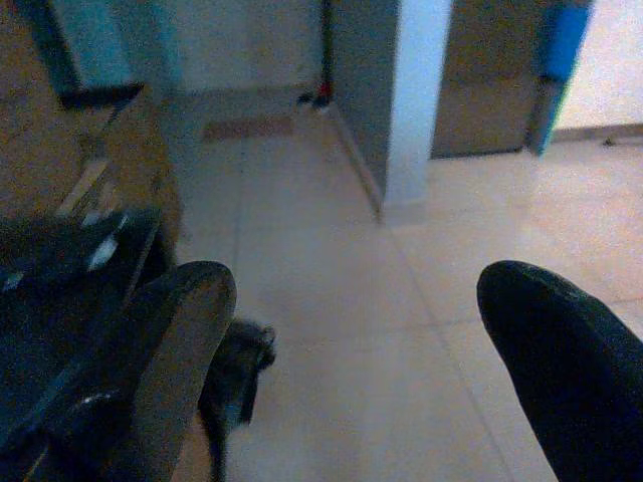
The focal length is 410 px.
pixel [157, 339] vs pixel [395, 94], which is further away Probably pixel [395, 94].
Need depth of pixel [456, 415] from the camera. Depth: 85.3cm.
How much larger is the depth of pixel [302, 420] than that of pixel [558, 404]? Approximately 78.3cm.
